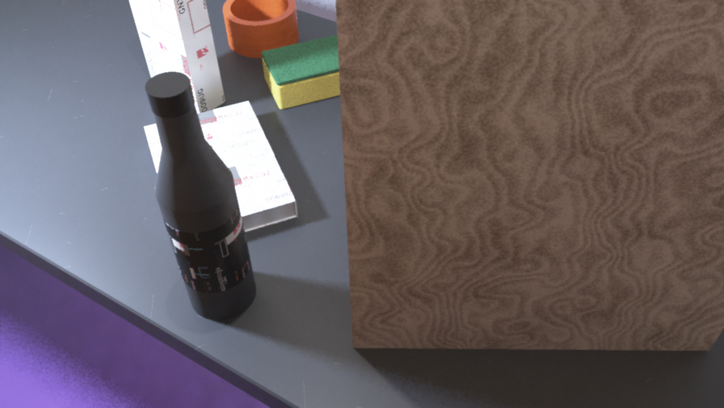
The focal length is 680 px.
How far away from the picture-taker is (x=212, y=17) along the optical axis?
3.165 feet

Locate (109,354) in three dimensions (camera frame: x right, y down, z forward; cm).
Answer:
(-51.1, 30.3, 138.0)

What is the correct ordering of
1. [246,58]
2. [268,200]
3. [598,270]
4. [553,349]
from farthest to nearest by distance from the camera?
[246,58] > [268,200] > [553,349] > [598,270]

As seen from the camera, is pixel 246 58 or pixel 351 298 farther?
pixel 246 58

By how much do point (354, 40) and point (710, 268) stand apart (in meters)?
0.318

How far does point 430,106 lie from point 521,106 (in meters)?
0.053

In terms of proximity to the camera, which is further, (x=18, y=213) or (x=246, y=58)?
(x=246, y=58)

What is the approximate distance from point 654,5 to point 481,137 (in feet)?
0.385

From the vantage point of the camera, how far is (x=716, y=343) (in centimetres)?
57.7

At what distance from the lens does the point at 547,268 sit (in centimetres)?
50.0

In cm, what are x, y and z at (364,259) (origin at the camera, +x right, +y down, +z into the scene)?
(0.1, 4.0, 49.7)

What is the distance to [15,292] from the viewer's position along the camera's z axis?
149.3 cm

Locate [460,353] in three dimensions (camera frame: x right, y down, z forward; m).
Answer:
(0.083, 0.126, 0.575)

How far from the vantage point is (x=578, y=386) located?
55.1 cm

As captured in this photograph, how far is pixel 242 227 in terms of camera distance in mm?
558

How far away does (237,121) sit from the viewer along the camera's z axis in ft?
2.501

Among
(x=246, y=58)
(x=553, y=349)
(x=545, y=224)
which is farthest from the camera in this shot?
(x=246, y=58)

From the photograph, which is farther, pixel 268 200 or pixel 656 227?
pixel 268 200

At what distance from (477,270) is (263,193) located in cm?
26.1

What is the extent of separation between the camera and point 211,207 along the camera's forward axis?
50.8 cm

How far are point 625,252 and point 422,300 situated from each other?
0.153m

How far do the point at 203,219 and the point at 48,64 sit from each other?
0.513 m

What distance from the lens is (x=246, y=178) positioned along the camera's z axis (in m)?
0.696
